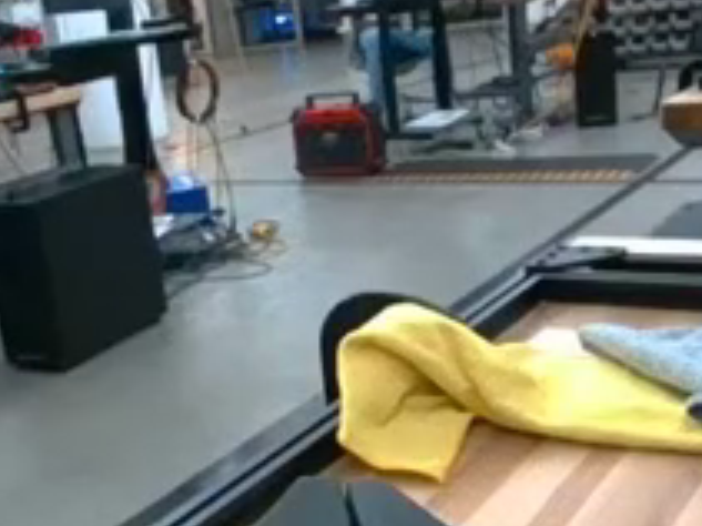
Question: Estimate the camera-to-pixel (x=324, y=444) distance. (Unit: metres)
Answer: 0.59 metres

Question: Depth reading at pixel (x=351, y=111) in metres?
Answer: 5.17 metres

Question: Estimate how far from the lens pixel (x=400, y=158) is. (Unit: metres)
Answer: 5.50 metres

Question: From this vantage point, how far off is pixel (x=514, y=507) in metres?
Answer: 0.52 metres

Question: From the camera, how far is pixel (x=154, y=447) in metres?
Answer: 2.72 metres

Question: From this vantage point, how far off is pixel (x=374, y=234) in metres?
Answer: 4.50 metres

